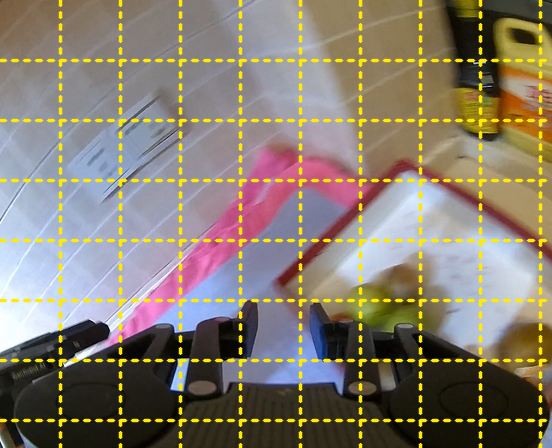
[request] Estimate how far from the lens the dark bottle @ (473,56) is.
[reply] 28.3cm
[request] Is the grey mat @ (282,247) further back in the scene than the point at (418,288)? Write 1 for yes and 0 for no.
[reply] 1
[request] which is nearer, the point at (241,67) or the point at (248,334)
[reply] The point at (248,334)
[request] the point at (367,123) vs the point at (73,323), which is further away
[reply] The point at (73,323)
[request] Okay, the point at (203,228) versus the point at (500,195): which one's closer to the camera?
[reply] The point at (500,195)
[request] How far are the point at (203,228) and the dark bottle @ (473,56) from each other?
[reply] 56.0cm
